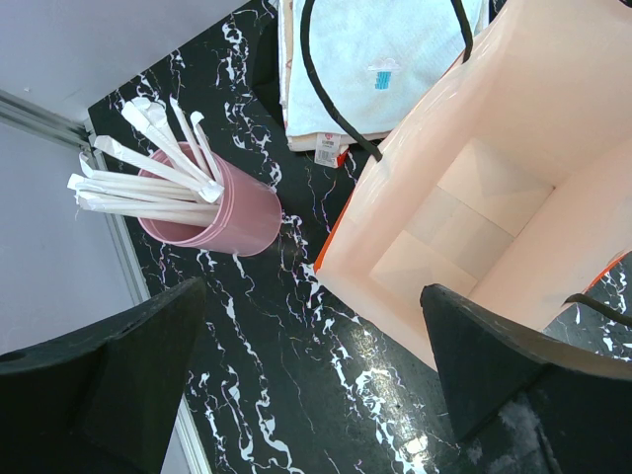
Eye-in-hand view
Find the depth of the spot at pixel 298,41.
I'd estimate 19.6 inches.
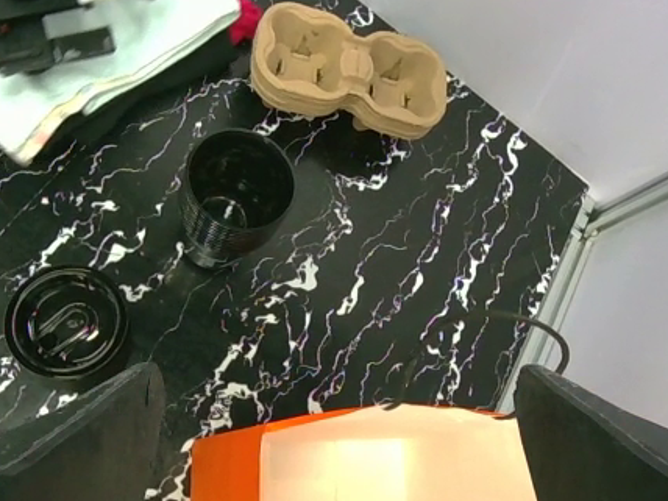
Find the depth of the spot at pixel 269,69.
I'd estimate 25.8 inches.
